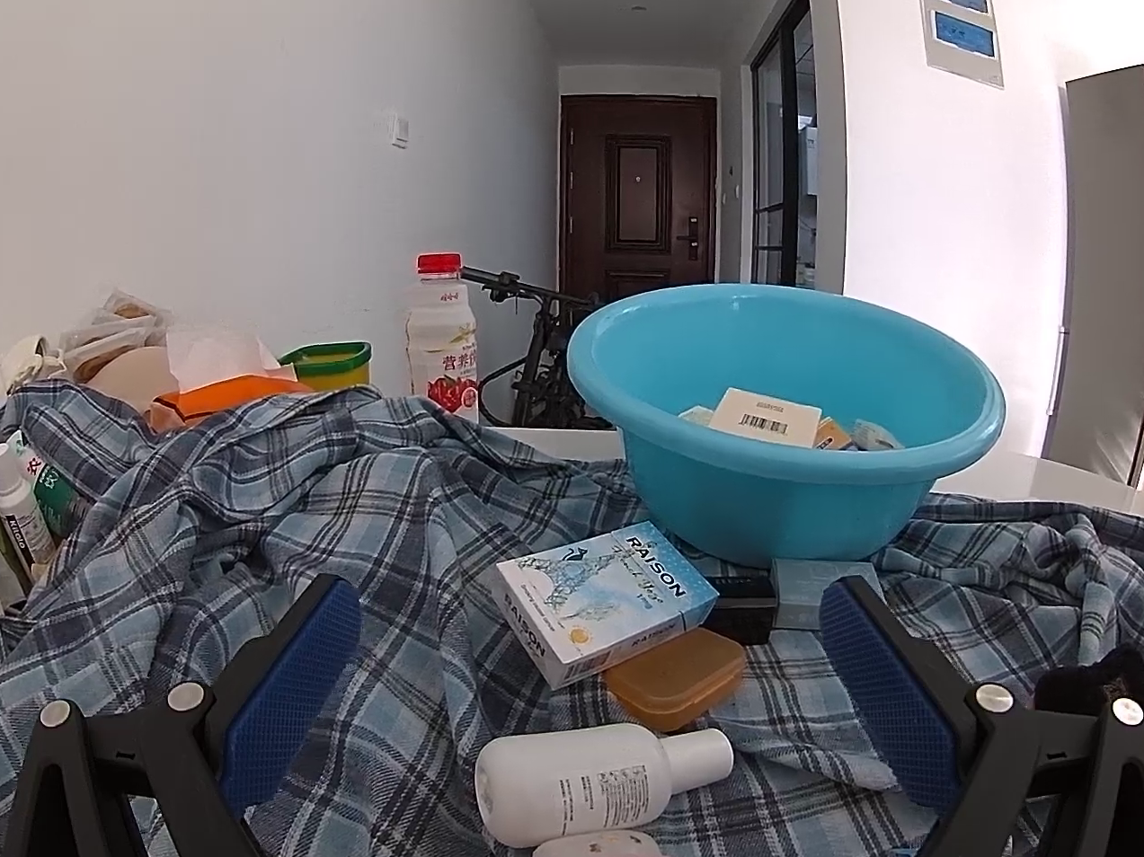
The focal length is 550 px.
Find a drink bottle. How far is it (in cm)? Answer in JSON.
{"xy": [438, 332], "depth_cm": 46.4}
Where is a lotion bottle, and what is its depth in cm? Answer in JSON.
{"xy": [592, 785], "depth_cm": 14.0}
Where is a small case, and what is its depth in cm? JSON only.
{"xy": [677, 678], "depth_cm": 21.1}
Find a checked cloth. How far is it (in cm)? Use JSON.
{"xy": [341, 530], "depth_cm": 27.6}
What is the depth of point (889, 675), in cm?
7.6
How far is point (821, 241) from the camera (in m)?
1.67
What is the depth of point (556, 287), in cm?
423.0
